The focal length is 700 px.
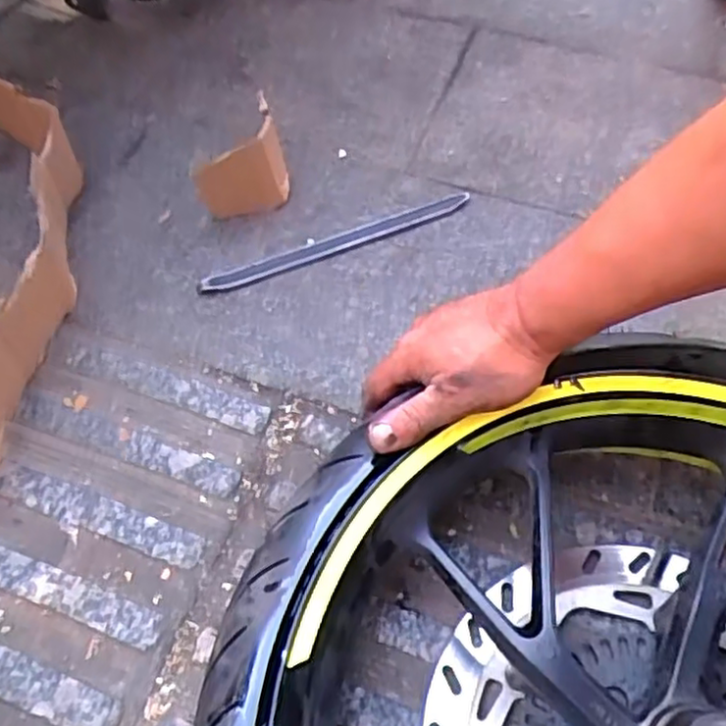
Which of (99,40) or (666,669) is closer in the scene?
(666,669)

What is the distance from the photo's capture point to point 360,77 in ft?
2.856

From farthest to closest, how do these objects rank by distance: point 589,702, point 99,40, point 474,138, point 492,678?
1. point 99,40
2. point 474,138
3. point 492,678
4. point 589,702

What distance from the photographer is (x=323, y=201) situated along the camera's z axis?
2.428ft

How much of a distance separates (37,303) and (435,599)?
43.6cm

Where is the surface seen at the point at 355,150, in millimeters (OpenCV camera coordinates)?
(-8, -240, 788)

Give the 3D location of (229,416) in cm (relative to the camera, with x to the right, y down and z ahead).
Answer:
(-11.4, 4.5, 59.1)

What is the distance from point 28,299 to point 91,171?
0.664ft

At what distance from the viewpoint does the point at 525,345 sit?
42.6 cm

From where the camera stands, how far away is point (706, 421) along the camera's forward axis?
474 mm

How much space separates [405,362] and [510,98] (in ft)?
1.684

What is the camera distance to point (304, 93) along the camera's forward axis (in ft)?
2.784

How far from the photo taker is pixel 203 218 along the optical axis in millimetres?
723

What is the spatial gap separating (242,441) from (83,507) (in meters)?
0.132

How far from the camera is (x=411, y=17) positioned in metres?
0.949

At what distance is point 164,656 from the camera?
488 millimetres

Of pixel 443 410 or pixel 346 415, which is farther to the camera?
pixel 346 415

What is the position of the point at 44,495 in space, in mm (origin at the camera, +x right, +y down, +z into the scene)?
(-254, 106, 555)

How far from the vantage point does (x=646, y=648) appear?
1.588 feet

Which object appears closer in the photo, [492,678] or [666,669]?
[666,669]

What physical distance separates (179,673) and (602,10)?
96.5 centimetres

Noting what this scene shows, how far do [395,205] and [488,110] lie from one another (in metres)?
0.197

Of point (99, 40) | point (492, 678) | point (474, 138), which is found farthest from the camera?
point (99, 40)
